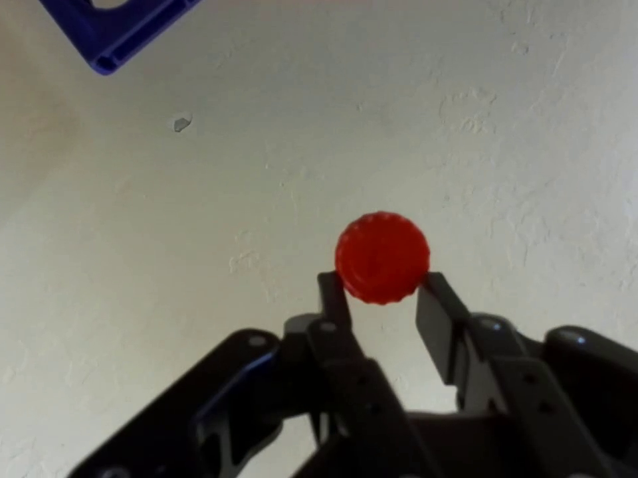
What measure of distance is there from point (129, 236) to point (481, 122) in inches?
10.88

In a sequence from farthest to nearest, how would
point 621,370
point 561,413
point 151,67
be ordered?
point 151,67 > point 621,370 > point 561,413

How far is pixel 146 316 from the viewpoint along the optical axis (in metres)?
0.367

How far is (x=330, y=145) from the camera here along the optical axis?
364 millimetres

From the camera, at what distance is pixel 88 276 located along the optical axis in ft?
1.195

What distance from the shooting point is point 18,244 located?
1.187ft

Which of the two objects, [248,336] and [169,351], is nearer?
[248,336]

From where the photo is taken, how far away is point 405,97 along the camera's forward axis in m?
0.364

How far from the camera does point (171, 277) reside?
36.6 centimetres

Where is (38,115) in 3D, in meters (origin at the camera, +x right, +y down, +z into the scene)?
(-0.211, -0.093, 0.358)

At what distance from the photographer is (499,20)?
364 mm

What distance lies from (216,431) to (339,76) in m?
0.313

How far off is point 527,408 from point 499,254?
29.7cm

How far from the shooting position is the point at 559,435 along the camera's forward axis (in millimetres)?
81

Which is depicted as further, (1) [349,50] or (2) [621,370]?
(1) [349,50]

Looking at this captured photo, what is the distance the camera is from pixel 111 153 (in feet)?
1.183

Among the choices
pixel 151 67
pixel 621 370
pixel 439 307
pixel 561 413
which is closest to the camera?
pixel 561 413

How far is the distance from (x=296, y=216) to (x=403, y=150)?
0.093m

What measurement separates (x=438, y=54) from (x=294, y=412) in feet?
1.032

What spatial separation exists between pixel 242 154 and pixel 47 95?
0.153 m

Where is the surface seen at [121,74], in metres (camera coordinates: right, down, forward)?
(-0.147, -0.123, 0.358)

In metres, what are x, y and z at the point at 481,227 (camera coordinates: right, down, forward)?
(0.120, -0.009, 0.369)

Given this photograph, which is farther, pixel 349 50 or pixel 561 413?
pixel 349 50
